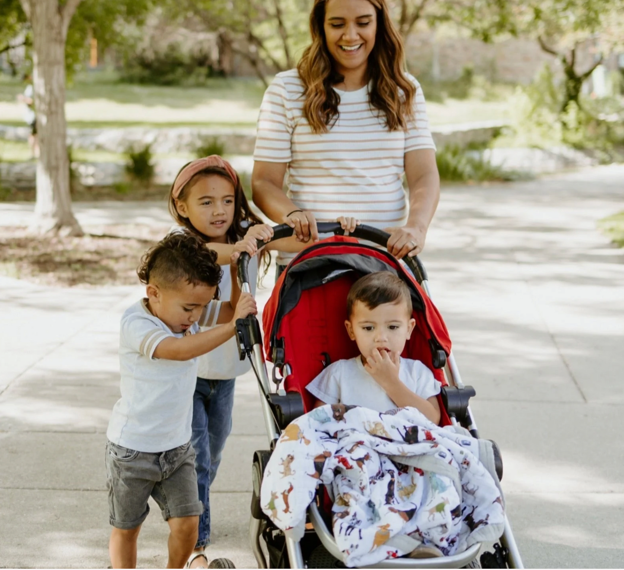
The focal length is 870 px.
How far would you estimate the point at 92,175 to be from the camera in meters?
14.6

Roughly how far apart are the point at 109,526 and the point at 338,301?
144 cm

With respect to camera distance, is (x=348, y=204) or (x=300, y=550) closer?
(x=300, y=550)

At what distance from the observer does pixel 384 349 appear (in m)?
2.96

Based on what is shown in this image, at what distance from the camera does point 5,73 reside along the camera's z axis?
26.2 meters

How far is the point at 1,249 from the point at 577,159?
12.4 meters

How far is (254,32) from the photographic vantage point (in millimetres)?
17328

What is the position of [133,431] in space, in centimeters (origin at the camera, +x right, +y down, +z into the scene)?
(-59, 48, 286)

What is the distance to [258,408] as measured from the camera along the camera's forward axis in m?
5.12

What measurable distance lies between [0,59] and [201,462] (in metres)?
29.6

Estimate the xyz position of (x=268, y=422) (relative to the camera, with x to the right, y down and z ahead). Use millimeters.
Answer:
(-143, 456, 2881)

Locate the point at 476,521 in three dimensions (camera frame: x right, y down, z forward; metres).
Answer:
(0.48, 0.69, 2.53)

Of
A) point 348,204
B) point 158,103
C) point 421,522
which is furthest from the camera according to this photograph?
point 158,103

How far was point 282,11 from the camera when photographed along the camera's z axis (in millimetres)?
16766

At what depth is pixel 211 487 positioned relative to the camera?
4113 millimetres

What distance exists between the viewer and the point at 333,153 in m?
3.50

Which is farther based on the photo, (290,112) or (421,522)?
(290,112)

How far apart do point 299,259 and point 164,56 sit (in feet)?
93.5

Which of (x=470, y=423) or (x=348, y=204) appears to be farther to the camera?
(x=348, y=204)

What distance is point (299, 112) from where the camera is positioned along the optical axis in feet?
11.5

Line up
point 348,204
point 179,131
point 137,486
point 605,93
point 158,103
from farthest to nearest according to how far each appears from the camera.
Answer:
1. point 158,103
2. point 605,93
3. point 179,131
4. point 348,204
5. point 137,486

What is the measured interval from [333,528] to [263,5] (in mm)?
16273

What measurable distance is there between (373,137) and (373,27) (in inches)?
16.8
